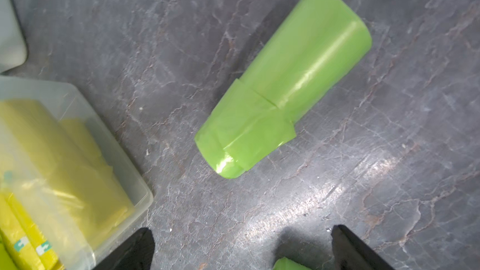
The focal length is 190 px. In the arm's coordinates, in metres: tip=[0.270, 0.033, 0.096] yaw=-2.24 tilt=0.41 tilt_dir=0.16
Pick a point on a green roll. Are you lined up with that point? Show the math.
Green roll: pixel (283, 89)
Spot straight below the gripper: (269, 174)
Offset right in the image: about 0.013 m
Offset up in the image: about 0.073 m
Image right, in the arm's axes = (cos(yaw), sin(yaw)) = (cos(-2.24), sin(-2.24)) = (-0.620, -0.784)
Image up, in the arm's axes = (-sin(yaw), cos(yaw)) = (0.784, -0.620)
Move = offset right * image right + offset up * image up = 0.013 * (-0.620, -0.784) + 0.073 * (0.784, -0.620) = (0.049, -0.055) m
Target = tip + move = (0.270, 0.033) + (0.049, -0.055) = (0.319, -0.022) m
Distance to move = sqrt(0.049^2 + (-0.055)^2) = 0.074 m
Lined up (within 0.02 m)? 0.074 >= 0.02, so no
